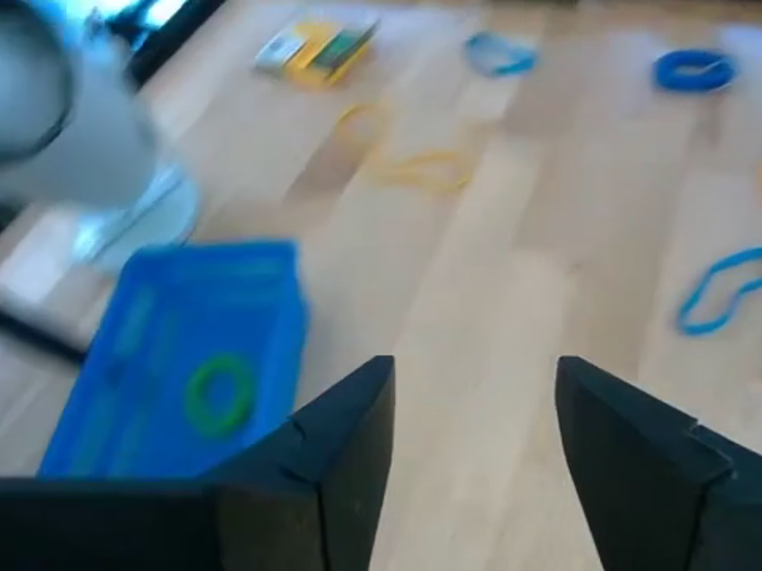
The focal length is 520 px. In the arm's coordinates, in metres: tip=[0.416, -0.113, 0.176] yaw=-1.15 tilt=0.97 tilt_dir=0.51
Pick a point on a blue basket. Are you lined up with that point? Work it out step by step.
Blue basket: at (208, 303)
Where the gripper would land if it went straight down: (496, 534)
Offset right in the image ~ -0.184 m
Offset up in the image ~ 0.148 m
Image right, in the arm's axes = (cos(yaw), sin(yaw)) = (cos(-1.15), sin(-1.15)) = (0.408, -0.913)
Image up, in the arm's axes = (-sin(yaw), cos(yaw)) = (0.913, 0.408)
Move = offset right * image right + offset up * image up = -0.184 * (0.408, -0.913) + 0.148 * (0.913, 0.408) = (0.060, 0.228) m
Target = tip + move = (0.416, -0.113) + (0.060, 0.228) = (0.476, 0.115) m
Distance to move = sqrt(0.060**2 + 0.228**2) = 0.236 m
Lined up (within 0.02 m)? 0.236 >= 0.02, so no
